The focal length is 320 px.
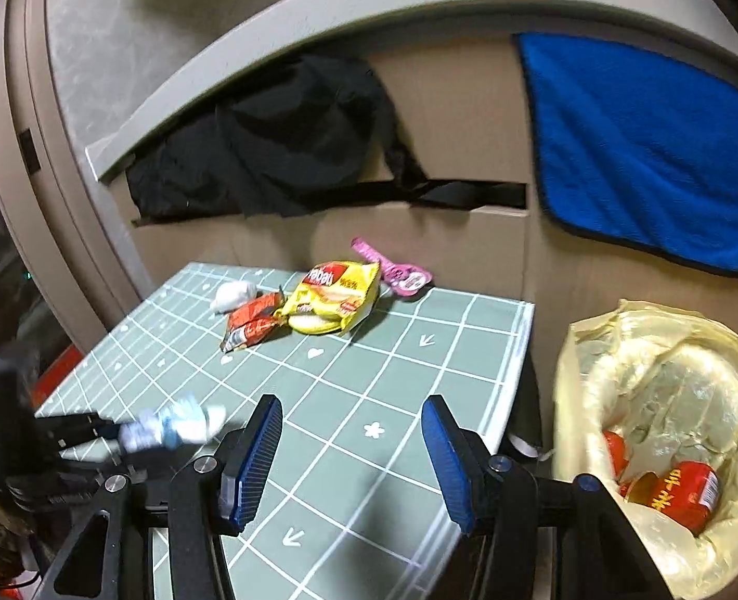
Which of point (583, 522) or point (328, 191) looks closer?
point (583, 522)

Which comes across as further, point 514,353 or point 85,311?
point 85,311

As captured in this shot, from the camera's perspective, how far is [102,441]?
240 millimetres

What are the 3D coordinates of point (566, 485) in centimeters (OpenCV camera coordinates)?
(5.6, 5.0, 6.5)

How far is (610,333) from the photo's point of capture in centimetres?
22.7

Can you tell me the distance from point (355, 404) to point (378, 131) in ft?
0.763

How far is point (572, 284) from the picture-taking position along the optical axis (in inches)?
10.30

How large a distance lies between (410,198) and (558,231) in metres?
0.146

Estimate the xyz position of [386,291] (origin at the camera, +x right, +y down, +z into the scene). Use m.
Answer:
(0.019, -0.010, 0.354)

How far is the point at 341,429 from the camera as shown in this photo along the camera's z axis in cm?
22.9

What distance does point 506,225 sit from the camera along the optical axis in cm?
26.8

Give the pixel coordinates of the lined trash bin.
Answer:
[665,434]

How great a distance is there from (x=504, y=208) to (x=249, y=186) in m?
0.275

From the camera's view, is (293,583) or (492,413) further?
(492,413)

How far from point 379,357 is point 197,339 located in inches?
9.60

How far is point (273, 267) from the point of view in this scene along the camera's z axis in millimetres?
477

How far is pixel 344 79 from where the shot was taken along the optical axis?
230 mm

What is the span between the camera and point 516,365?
0.784 ft
